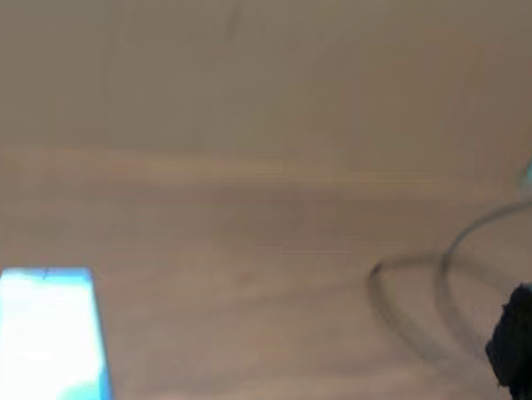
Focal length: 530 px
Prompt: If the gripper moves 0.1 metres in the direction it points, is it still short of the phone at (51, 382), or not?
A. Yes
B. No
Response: A

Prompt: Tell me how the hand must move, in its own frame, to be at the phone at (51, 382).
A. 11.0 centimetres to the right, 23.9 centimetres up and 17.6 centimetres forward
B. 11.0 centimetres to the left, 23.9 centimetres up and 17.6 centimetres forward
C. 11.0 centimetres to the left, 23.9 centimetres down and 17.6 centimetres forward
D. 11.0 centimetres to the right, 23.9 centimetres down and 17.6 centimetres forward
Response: C

